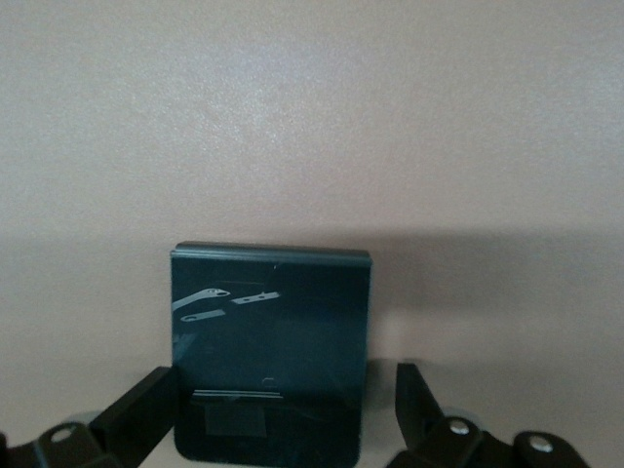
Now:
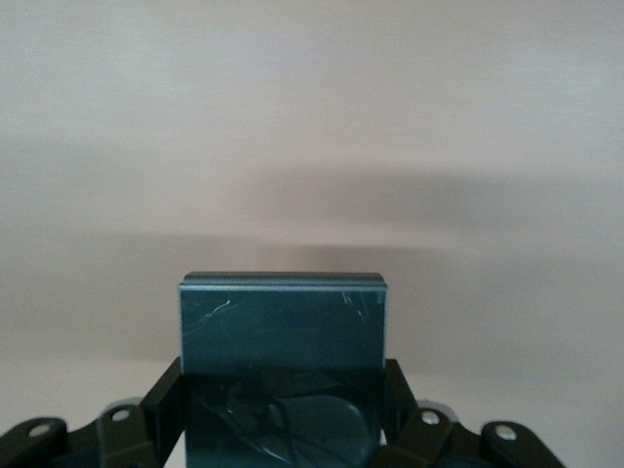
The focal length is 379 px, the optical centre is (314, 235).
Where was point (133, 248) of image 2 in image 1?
[593, 61]
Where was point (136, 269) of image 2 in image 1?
[593, 101]
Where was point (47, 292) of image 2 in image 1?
[435, 156]
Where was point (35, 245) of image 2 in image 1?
[427, 72]
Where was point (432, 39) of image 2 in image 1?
out of view
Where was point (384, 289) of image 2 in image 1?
moved
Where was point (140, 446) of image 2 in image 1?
on the gripper
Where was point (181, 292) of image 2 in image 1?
moved
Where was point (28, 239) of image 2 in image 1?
[417, 63]
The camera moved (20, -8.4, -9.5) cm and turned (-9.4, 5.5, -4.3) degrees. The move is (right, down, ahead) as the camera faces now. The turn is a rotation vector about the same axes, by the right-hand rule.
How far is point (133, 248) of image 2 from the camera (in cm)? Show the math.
Same point in image 1: (593, 61)
Lens distortion: small
Without the rotation = (593, 61) rotated by (9.4, -5.5, 4.3) degrees = (576, 16)
Shift in x = 576 − 133 = 443 px
Pixels from centre = 576 − 314 = 262 px
Depth = (focal length × move right − pixels from centre × move ahead) ÷ shift = (379 × 20 − 262 × (-9.5)) ÷ 443 = (7580 − (-2489)) ÷ 443 = 10069 ÷ 443 = 22.7 cm
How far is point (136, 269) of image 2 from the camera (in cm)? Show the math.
Same point in image 1: (593, 101)
Lens distortion: small
Without the rotation = (593, 101) rotated by (9.4, -5.5, 4.3) degrees = (568, 59)
Shift in x = 568 − 136 = 432 px
Pixels from centre = 568 − 314 = 254 px
Depth = (focal length × move right − pixels from centre × move ahead) ÷ shift = (379 × 20 − 254 × (-9.5)) ÷ 432 = (7580 − (-2413)) ÷ 432 = 9993 ÷ 432 = 23.1 cm
